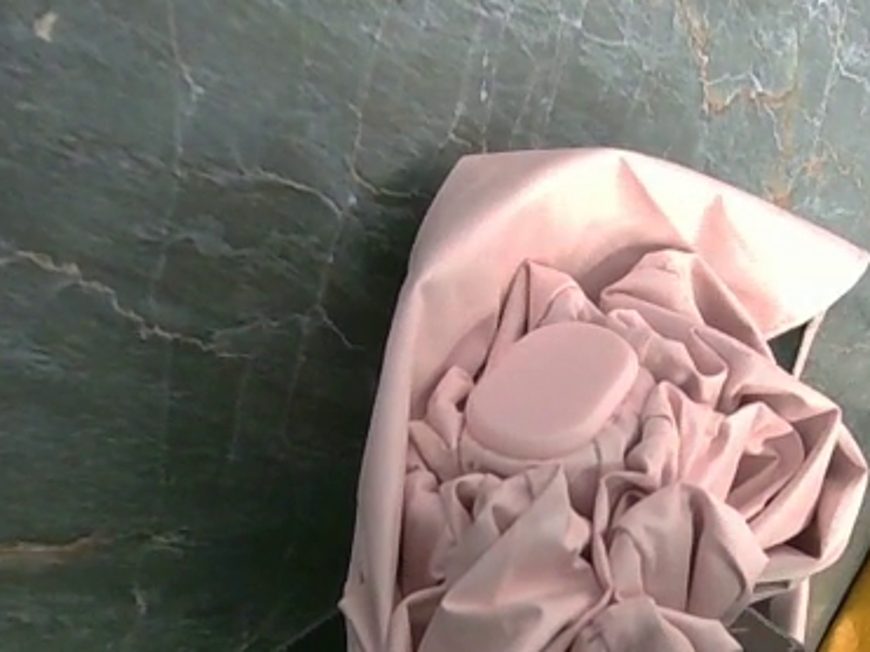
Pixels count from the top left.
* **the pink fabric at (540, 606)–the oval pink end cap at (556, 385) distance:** 26 millimeters.
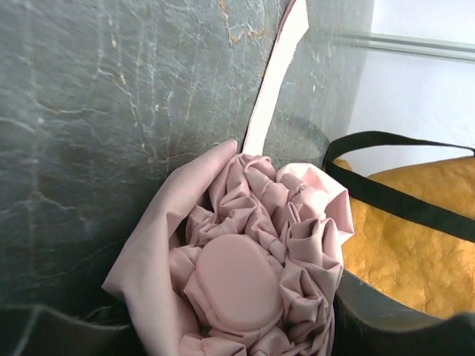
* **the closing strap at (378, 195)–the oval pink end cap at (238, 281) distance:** 400 millimeters.
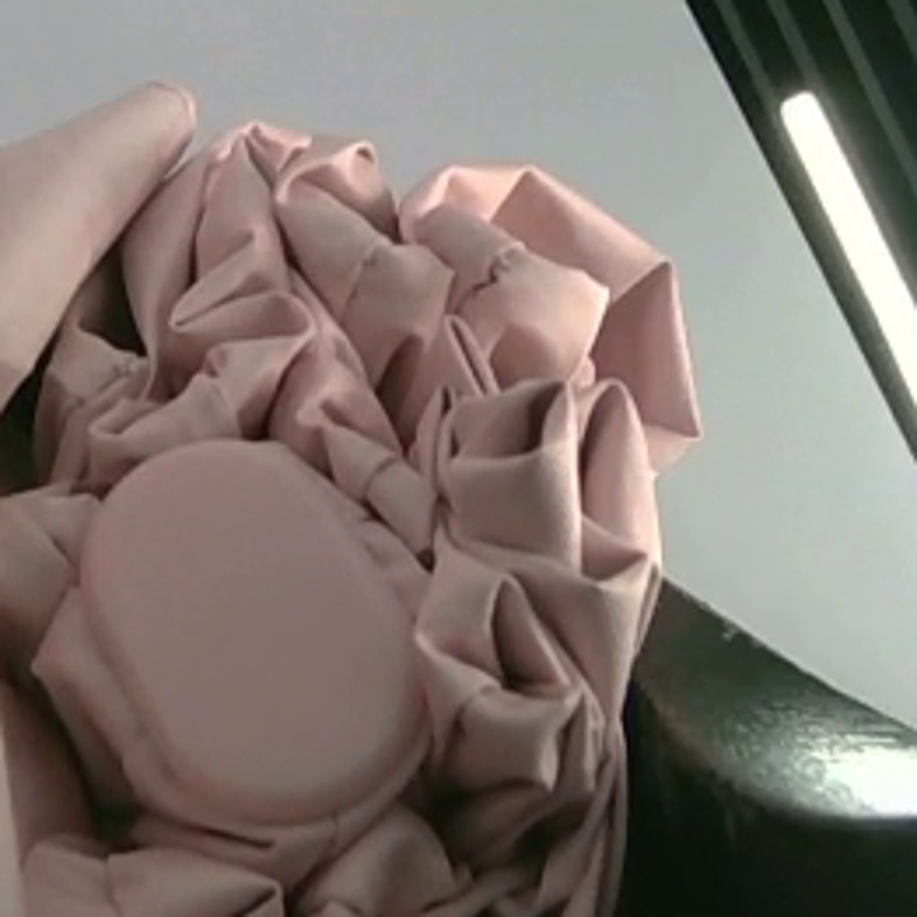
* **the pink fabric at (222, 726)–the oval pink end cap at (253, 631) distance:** 6 millimeters.
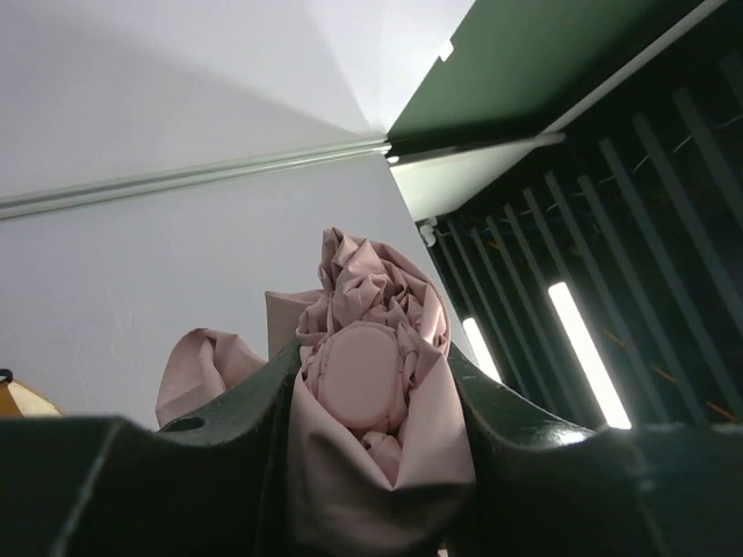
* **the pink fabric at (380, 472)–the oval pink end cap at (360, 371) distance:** 23 millimeters.
